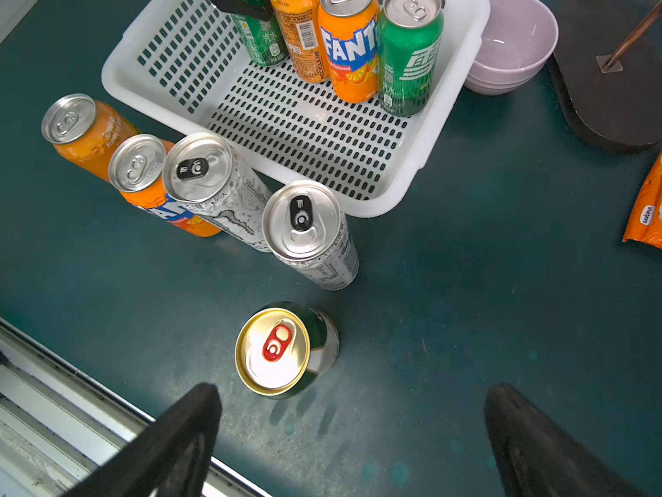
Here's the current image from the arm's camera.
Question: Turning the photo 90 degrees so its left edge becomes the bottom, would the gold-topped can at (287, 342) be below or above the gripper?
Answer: below

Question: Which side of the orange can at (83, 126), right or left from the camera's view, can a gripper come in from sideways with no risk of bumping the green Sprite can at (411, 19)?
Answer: left

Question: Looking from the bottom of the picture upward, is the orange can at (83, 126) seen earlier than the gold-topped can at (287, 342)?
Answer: no

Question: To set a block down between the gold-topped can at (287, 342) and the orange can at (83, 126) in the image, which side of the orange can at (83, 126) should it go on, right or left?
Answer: right

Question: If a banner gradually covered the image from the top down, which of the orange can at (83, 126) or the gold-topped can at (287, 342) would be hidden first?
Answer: the orange can

